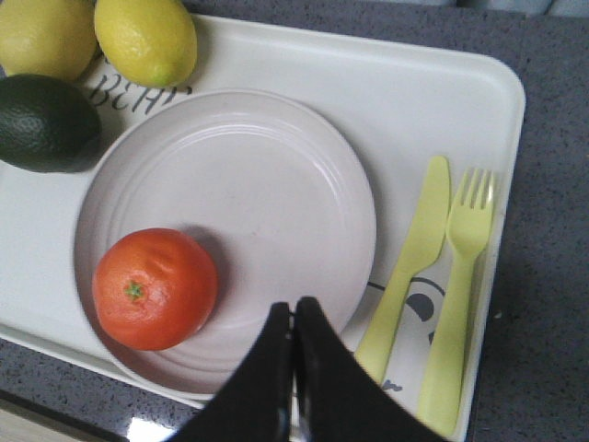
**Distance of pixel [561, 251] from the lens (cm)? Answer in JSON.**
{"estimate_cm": 28.0}

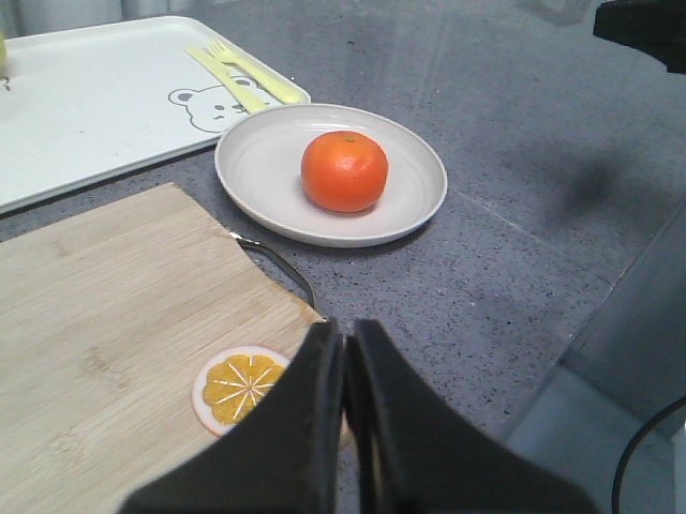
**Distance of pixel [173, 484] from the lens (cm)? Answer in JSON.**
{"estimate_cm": 6.1}

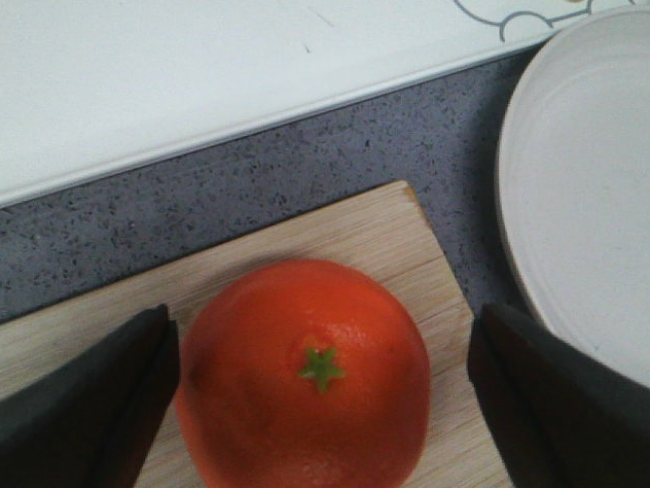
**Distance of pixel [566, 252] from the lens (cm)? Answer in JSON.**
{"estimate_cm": 22.1}

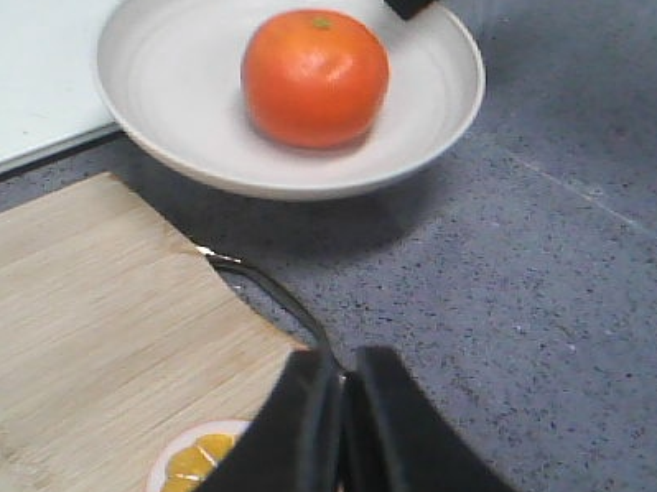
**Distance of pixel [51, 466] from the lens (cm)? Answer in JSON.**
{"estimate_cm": 29.3}

